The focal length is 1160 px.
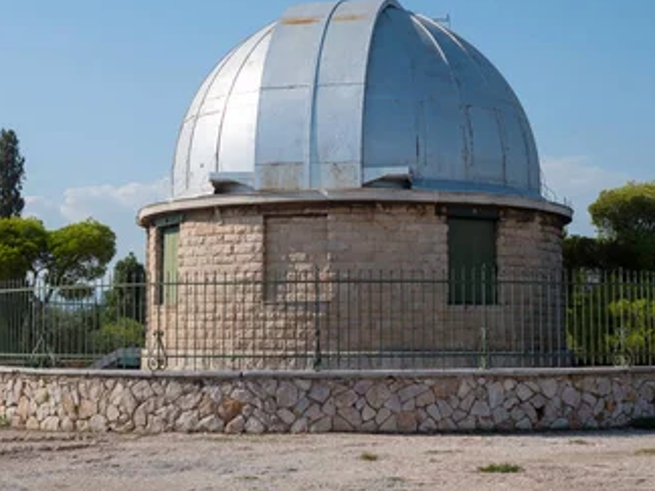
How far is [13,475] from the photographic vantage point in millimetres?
11755

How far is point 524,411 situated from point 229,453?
457cm

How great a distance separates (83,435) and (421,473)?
6.15 m

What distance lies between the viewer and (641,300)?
57.4ft

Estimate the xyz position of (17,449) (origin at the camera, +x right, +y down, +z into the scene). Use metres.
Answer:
(-3.70, 2.43, 14.03)

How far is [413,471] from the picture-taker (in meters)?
11.7

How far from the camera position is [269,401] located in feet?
51.3

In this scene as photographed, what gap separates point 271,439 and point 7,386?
5142 millimetres

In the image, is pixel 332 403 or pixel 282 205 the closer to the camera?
pixel 332 403

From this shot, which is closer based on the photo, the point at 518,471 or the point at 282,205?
the point at 518,471

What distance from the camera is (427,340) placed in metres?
18.0

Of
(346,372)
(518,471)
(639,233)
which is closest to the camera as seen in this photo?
(518,471)

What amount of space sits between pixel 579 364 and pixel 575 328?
0.57m

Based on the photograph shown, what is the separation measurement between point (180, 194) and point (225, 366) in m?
4.20

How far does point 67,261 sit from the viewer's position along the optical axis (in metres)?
34.2

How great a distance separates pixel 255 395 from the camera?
616 inches

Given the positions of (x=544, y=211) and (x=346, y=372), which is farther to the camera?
(x=544, y=211)

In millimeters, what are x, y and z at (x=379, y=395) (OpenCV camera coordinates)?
(692, 2000, 15597)

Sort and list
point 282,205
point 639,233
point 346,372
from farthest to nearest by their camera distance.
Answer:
point 639,233 → point 282,205 → point 346,372

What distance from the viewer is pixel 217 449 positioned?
13.8 meters

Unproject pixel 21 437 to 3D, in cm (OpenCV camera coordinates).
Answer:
(-410, 257, 1572)

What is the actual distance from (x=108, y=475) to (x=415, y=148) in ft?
29.7

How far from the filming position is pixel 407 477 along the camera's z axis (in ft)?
36.8
